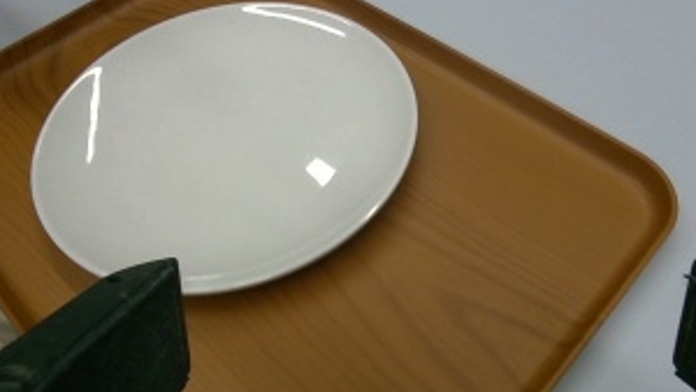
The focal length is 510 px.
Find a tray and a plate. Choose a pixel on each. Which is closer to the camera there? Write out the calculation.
Tray: at (499, 270), depth: about 23.5 cm
Plate: at (219, 131), depth: about 28.6 cm
Depths: 23.5 < 28.6
Closer to the camera: tray
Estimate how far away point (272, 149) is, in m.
0.277
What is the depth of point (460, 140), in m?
0.276
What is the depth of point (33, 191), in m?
0.253
